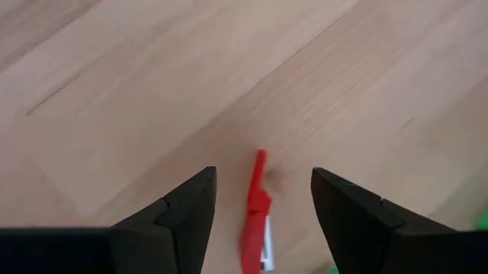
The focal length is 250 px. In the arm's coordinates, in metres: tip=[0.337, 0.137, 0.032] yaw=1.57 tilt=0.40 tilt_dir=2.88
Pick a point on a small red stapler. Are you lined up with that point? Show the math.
Small red stapler: at (255, 215)
Where the gripper would land: (253, 169)
Gap right in the picture ≈ 0.000 m
Gap up in the picture ≈ -0.027 m
Picture right, in the arm's axes = (cos(yaw), sin(yaw)) = (cos(1.57), sin(1.57)) = (0.001, 1.000)
Picture up, in the arm's axes = (-sin(yaw), cos(yaw)) = (-1.000, 0.001)
Move = gap right · picture right + gap up · picture up = 0.000 · (0.001, 1.000) + (-0.027) · (-1.000, 0.001) = (0.027, 0.000) m
Target = tip + move = (0.337, 0.137) + (0.027, 0.000) = (0.364, 0.137) m
Distance to move = √(0.027² + 0.000²) = 0.027 m
Lined up (within 0.02 m)? 0.027 ≥ 0.02, so no
